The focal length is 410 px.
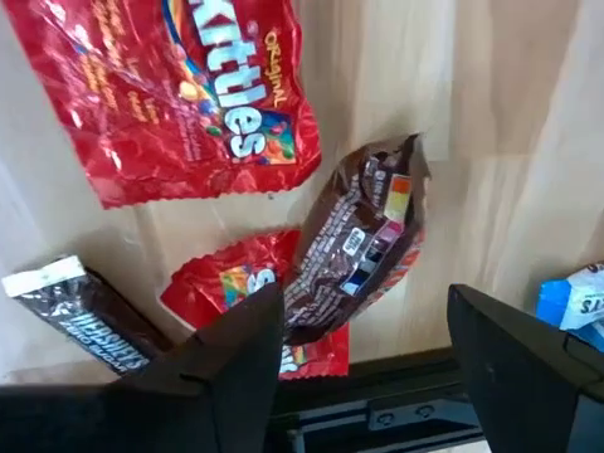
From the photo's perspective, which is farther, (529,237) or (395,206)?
(529,237)

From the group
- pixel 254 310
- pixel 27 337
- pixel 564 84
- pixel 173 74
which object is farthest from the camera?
pixel 27 337

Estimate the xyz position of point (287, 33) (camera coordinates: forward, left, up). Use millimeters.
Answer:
(106, 4, 50)

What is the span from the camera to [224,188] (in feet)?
0.44

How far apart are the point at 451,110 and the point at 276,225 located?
0.236ft

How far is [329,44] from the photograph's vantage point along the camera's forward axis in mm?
115

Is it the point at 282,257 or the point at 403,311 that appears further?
the point at 403,311

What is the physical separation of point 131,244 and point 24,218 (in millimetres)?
32

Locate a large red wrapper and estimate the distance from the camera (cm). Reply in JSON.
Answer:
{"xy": [176, 102], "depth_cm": 11.5}

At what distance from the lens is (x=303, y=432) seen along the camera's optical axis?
0.647ft

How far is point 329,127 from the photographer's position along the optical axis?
0.425 ft

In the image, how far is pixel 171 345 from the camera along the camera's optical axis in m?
0.17

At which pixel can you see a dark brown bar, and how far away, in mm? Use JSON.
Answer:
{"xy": [83, 313], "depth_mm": 145}

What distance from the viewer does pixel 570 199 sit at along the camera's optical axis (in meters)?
0.16

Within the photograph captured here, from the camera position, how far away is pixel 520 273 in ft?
0.60

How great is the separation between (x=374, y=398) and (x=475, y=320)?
0.12m

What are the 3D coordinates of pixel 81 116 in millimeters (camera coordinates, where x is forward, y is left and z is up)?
(116, 60, 30)

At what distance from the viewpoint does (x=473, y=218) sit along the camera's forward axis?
16.0 centimetres

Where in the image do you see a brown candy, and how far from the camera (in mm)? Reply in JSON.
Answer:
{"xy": [357, 239], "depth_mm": 127}

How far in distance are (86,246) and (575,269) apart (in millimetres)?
212
